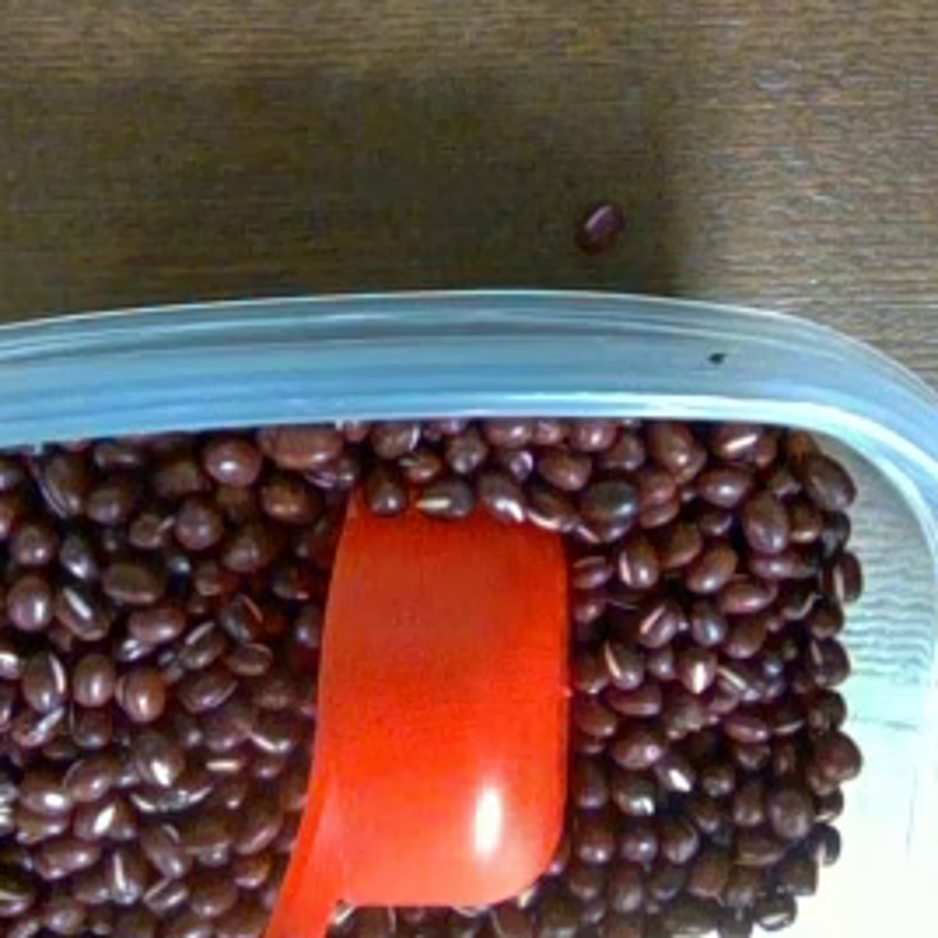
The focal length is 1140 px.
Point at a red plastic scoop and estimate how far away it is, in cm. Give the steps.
Pixel: (442, 733)
Edge pixels: (311, 781), (557, 836)
Apparent span = √((557 − 311)² + (836 − 781)²) = 252 px
Actual span ≈ 3.3 cm
Depth = focal length × actual span / apparent span = 1140 × 3.3 / 252 = 14.9 cm
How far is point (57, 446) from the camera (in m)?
0.14
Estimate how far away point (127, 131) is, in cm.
17.8
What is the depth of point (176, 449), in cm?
14.3
